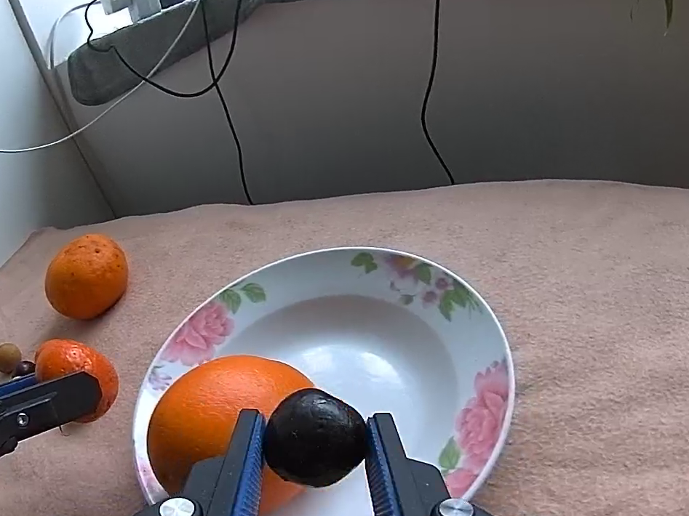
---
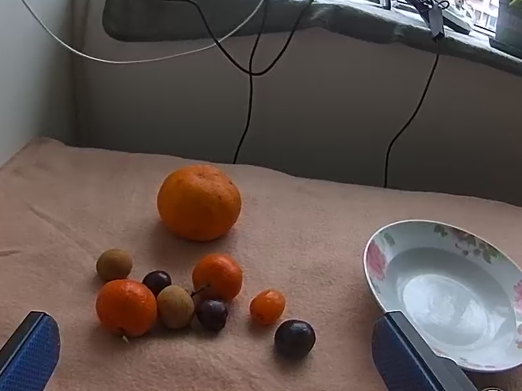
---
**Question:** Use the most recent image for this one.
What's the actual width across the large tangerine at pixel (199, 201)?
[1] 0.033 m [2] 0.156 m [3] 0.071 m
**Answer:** [3] 0.071 m

